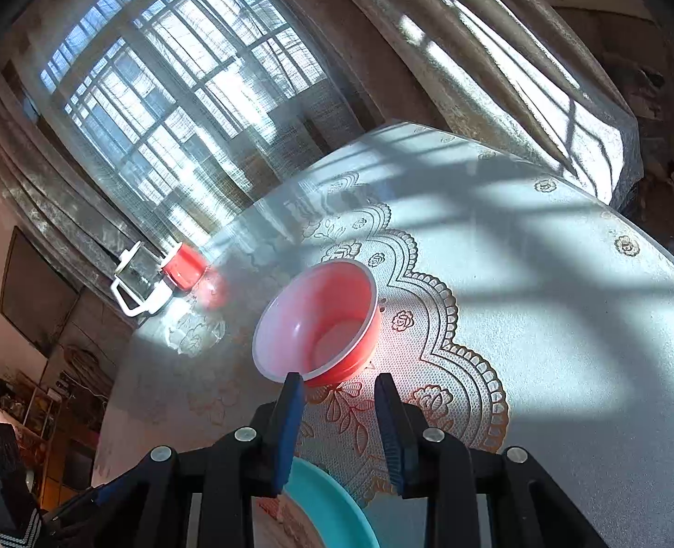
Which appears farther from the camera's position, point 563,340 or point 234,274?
point 234,274

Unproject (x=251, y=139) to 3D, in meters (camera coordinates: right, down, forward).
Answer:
(-0.301, -0.483, 0.903)

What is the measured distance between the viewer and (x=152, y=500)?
1.56 inches

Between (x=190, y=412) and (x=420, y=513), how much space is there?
11.86 inches

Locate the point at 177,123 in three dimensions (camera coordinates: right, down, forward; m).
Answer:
(-0.615, -0.606, 0.875)

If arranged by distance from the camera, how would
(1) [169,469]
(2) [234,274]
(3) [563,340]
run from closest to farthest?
(1) [169,469] < (3) [563,340] < (2) [234,274]

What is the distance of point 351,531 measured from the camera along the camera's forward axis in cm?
12.1

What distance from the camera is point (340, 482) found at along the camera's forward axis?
0.159 metres

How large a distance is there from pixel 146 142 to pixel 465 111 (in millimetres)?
1141

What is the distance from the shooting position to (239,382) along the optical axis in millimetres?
288

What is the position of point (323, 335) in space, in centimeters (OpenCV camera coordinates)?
(-1.3, 5.8, 26.6)

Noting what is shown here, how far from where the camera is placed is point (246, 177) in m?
0.983

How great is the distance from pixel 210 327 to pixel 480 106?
2.664 ft

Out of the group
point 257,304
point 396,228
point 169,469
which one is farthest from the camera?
point 257,304

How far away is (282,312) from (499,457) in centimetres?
21.6

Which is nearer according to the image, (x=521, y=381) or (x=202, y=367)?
(x=521, y=381)

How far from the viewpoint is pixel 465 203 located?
0.968 feet

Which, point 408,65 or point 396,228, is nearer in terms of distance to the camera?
point 396,228

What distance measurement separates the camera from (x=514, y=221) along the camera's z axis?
0.240m

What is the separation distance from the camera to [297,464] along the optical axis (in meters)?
0.172

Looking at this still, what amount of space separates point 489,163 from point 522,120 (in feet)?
1.626

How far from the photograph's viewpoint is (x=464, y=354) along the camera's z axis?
0.598 feet

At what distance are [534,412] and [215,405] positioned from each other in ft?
1.026
